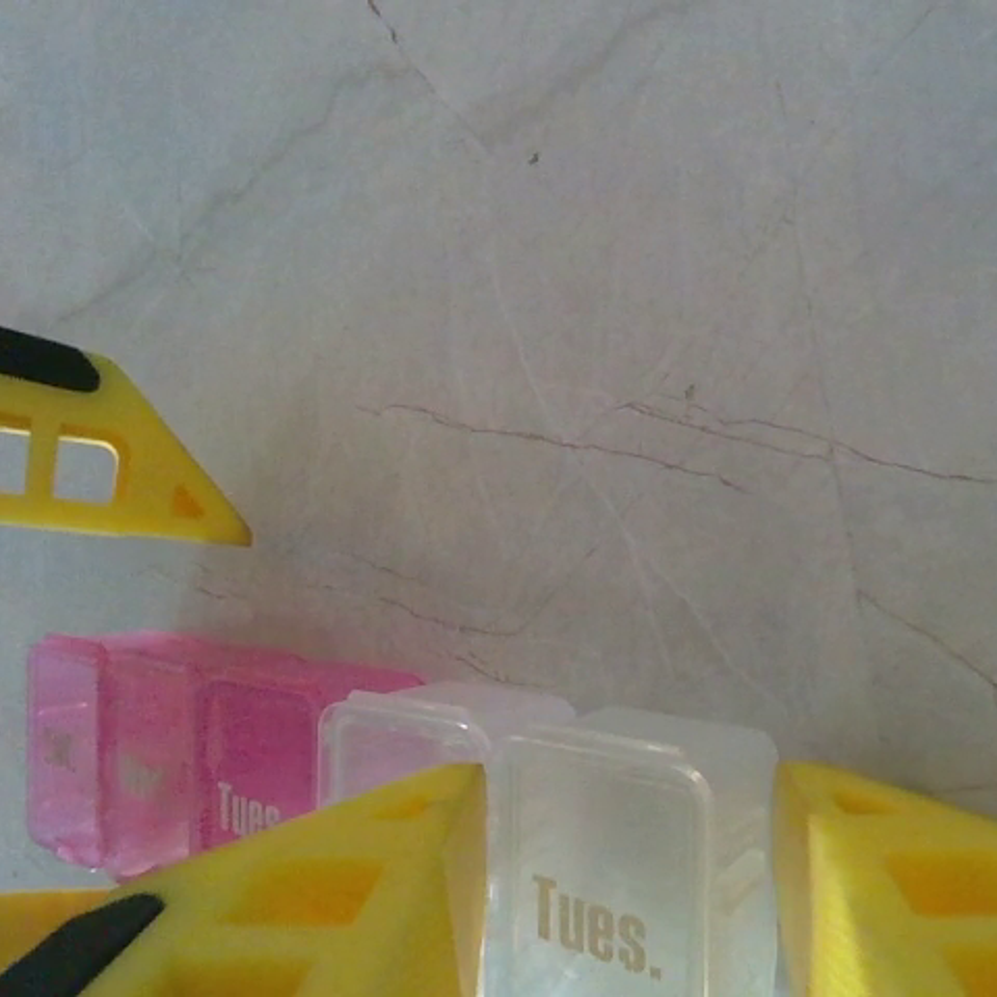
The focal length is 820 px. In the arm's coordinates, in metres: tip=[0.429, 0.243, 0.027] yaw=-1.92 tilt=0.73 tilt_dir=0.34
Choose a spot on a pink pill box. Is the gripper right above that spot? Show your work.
Pink pill box: pixel (173, 746)
Where the gripper would land: (626, 809)
Error right in the picture: about -0.077 m
Error up in the picture: about 0.001 m
Picture right, in the arm's axes = (cos(yaw), sin(yaw)) = (cos(-1.92), sin(-1.92)) = (-0.342, -0.940)
Picture up, in the arm's axes = (-sin(yaw), cos(yaw)) = (0.940, -0.342)
Move = error right * picture right + error up * picture up = -0.077 * (-0.342, -0.940) + 0.001 * (0.940, -0.342) = (0.027, 0.072) m
Target = tip + move = (0.429, 0.243) + (0.027, 0.072) = (0.456, 0.315) m
Length of the move = sqrt(0.027^2 + 0.072^2) = 0.077 m
Lined up (within 0.02 m)? 0.077 >= 0.02, so no
